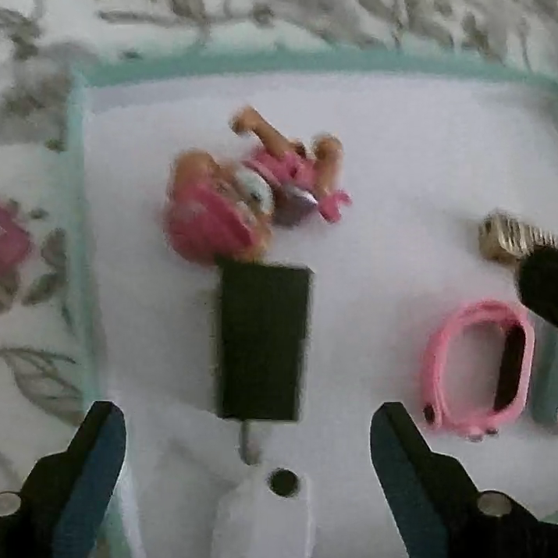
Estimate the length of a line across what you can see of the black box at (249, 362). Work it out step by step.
Physical size ~ 2.7 cm
Edges: (216, 361), (303, 364)
Size in pixels = sqrt((303 - 216)**2 + (364 - 361)**2) = 87 px
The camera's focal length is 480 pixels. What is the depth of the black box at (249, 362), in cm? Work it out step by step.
Distance from the camera = focal length * physical size / size in pixels = 480 * 2.7 / 87 = 14.9 cm
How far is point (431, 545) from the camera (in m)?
0.07
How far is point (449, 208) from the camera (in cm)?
21.9
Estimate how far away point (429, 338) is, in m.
0.20
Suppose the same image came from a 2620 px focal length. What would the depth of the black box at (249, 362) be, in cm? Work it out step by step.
Distance from the camera = focal length * physical size / size in pixels = 2620 * 2.7 / 87 = 81.3 cm
